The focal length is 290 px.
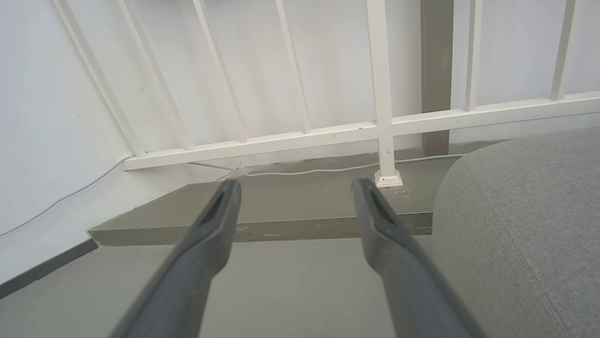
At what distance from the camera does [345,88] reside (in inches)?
36.83

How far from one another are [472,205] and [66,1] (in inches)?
40.10

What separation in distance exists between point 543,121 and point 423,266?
3.459 ft

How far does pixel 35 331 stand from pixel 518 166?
3.623 feet

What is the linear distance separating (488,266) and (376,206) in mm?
287

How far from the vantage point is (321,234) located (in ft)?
2.494

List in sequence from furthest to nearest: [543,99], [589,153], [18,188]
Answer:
[18,188] → [543,99] → [589,153]

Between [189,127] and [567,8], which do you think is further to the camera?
[189,127]

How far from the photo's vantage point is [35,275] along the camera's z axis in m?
0.861

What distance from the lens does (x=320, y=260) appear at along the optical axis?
27.90 inches

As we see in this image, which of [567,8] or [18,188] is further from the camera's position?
[18,188]

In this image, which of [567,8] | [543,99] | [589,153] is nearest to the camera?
[589,153]

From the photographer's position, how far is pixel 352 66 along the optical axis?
0.897 m

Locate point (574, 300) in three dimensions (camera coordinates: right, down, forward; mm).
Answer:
(211, 101, 218)

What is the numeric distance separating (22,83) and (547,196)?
3.667ft

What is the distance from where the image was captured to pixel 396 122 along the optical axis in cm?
72.1

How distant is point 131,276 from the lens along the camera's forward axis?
0.796 meters

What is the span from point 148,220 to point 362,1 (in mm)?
939

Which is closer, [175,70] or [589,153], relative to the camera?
[589,153]

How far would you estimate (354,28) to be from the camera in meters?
0.842

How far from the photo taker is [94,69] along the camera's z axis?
76.7 cm

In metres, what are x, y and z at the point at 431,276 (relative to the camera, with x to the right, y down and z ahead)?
(0.032, 0.026, 0.070)

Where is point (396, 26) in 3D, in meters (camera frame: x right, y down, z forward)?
(0.283, -0.419, 0.833)
